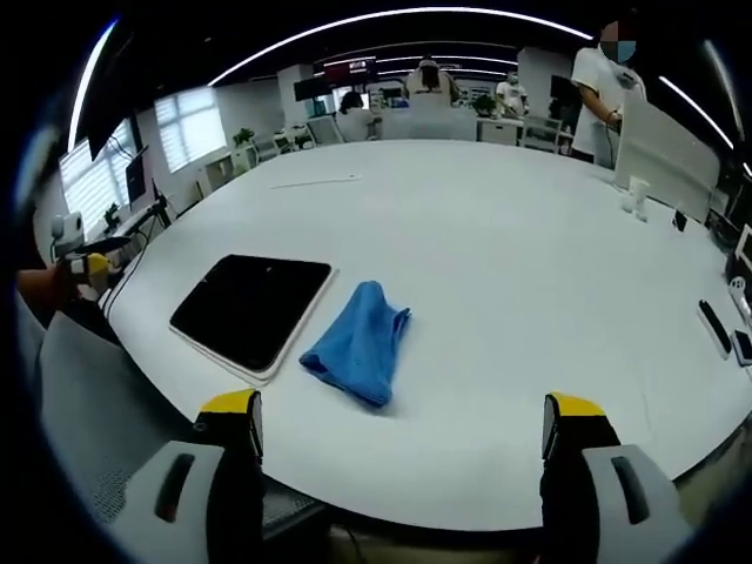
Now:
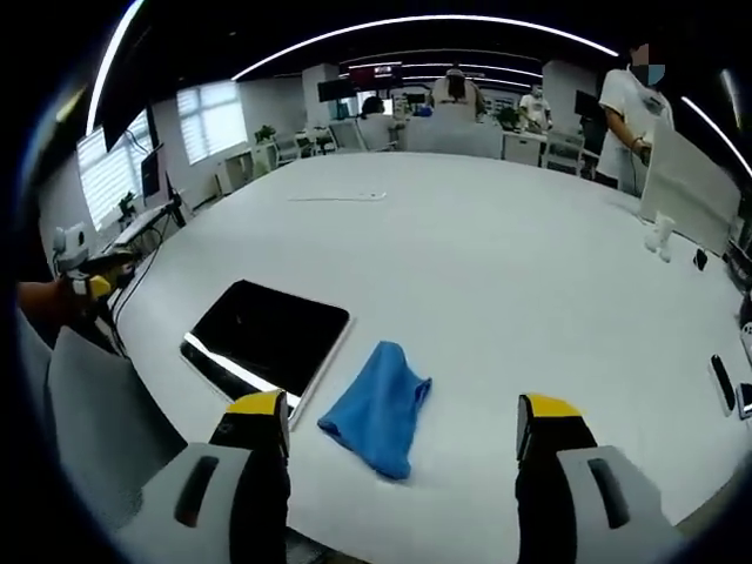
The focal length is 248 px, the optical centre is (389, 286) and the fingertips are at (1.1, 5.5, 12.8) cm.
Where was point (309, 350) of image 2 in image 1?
[293, 302]
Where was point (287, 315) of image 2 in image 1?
[272, 276]
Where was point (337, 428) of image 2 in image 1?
[319, 359]
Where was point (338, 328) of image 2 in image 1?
[321, 280]
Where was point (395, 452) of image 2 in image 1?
[377, 379]
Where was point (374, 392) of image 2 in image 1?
[355, 325]
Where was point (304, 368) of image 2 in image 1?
[288, 318]
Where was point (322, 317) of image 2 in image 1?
[305, 274]
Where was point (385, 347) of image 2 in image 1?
[365, 286]
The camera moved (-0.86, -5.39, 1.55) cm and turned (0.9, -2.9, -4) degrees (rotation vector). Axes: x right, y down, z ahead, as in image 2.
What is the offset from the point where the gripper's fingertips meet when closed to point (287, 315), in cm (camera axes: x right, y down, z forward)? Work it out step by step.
Match in image 1: (272, 276)
Lens distortion: too large to triangulate
Estimated depth ~ 28.8 cm
Right of the camera ~ -12.6 cm
Down from the camera ~ 3.6 cm
Offset = (right, down, depth) - fingertips = (-12.6, 3.6, 28.8) - (1.1, 5.5, 12.8) = (-13.7, -1.9, 16.0) cm
Between the fingers? no
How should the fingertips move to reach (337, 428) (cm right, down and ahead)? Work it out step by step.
Match in image 1: (319, 359)
Lens distortion: too large to triangulate
Estimated depth ~ 17.1 cm
Right of the camera ~ -4.1 cm
Down from the camera ~ 11.3 cm
Offset = (right, down, depth) - fingertips = (-4.1, 11.3, 17.1) - (1.1, 5.5, 12.8) = (-5.2, 5.8, 4.3) cm
Between the fingers? no
